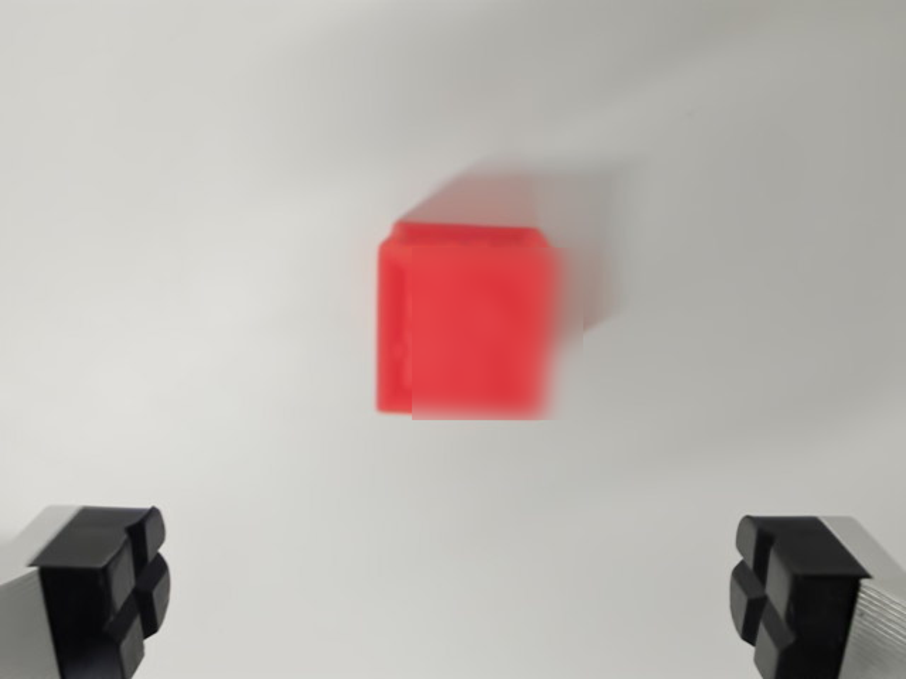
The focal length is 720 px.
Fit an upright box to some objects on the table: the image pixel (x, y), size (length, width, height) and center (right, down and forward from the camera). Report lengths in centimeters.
red box: [467, 313], [5.8, 5.5, 5.2], [0.7, -0.9, 24.6] cm

